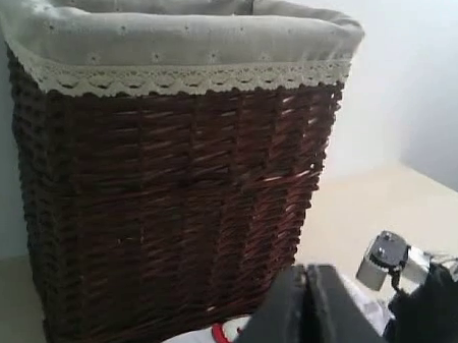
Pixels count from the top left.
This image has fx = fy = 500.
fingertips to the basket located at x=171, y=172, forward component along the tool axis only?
32.9 cm.
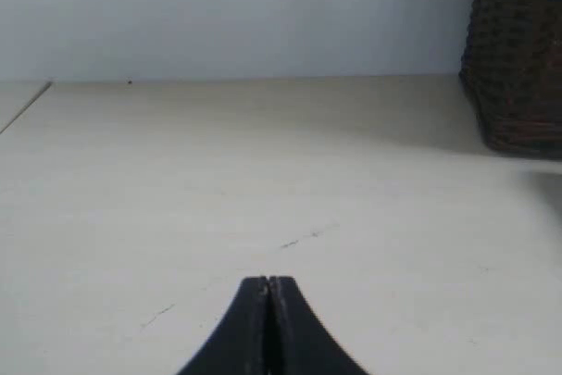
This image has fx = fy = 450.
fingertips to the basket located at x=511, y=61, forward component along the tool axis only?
36.3 cm.
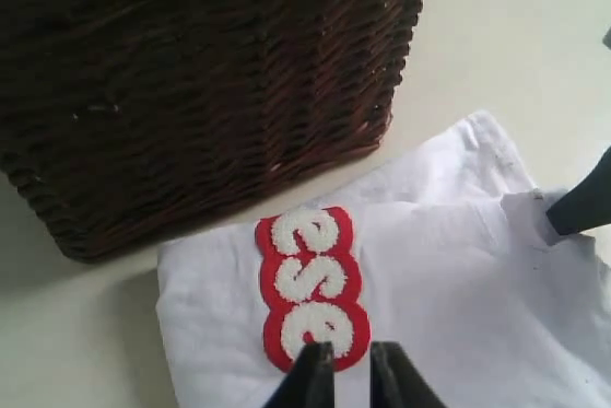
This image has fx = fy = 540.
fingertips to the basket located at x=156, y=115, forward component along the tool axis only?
20.1 cm.
